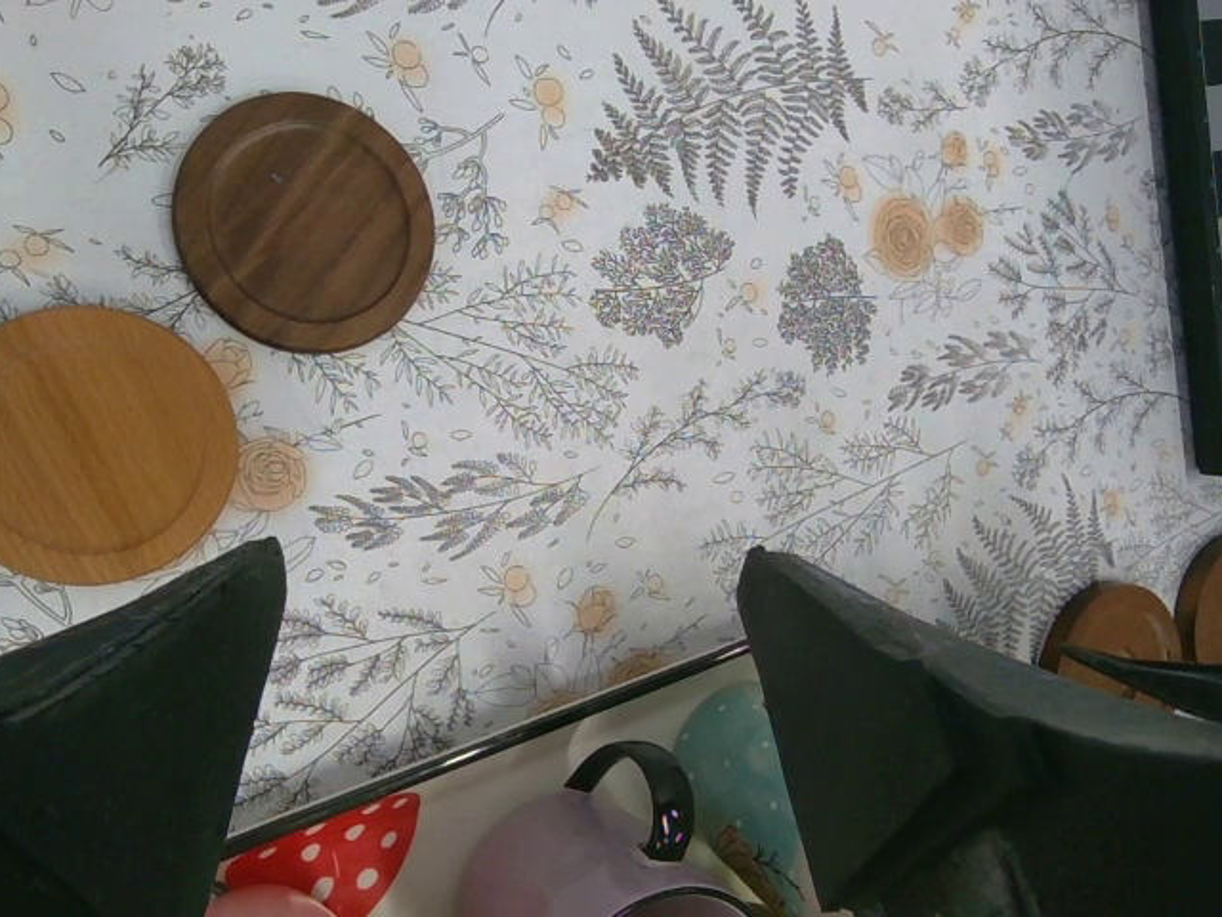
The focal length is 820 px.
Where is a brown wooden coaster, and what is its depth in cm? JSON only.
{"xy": [300, 191], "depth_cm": 28.5}
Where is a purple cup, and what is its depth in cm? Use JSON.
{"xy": [560, 864], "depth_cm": 27.9}
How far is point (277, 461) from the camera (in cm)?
29.1
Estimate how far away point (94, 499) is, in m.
0.265
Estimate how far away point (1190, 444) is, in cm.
49.5
